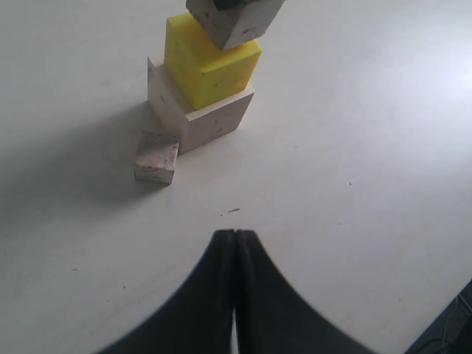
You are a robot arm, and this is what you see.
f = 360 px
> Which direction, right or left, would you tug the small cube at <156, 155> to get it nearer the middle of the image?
Right
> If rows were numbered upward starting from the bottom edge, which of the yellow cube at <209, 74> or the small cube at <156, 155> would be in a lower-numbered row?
The small cube
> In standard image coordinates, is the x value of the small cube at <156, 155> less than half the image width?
Yes
